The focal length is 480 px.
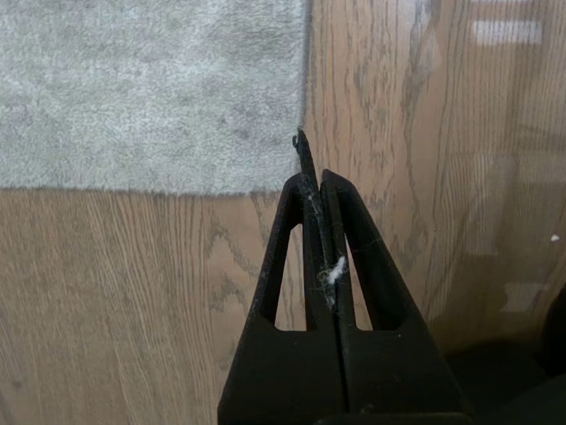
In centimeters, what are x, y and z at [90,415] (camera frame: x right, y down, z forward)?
(-27.0, 28.5, 65.6)

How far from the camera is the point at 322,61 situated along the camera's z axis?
17.56 inches

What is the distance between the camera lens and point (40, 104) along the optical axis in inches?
17.89

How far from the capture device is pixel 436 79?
451 mm

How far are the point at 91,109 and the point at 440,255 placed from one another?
399 mm

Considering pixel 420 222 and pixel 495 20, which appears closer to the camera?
pixel 495 20

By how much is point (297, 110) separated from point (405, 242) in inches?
7.60

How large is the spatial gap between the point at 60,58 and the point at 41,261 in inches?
9.57

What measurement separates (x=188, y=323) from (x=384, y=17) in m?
0.41

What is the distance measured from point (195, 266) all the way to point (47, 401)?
1.044 ft

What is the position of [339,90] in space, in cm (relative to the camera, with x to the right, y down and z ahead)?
(5.4, -11.7, 45.7)

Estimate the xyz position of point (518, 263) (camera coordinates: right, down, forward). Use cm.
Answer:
(26.6, 5.9, 53.6)

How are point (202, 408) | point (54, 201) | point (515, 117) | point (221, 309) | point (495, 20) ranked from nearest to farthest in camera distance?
point (495, 20), point (515, 117), point (54, 201), point (221, 309), point (202, 408)

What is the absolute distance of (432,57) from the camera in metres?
0.44

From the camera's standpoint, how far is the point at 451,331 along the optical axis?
579mm

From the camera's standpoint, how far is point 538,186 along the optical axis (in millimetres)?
496

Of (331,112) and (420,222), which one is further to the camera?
(420,222)

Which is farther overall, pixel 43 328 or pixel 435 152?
pixel 43 328

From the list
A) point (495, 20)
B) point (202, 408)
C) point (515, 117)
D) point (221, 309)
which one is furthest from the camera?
point (202, 408)

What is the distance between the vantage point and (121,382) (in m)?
0.63

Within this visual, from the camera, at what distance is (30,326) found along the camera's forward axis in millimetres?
592

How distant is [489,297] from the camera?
55.6 cm

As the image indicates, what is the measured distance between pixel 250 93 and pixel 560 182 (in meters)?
0.33
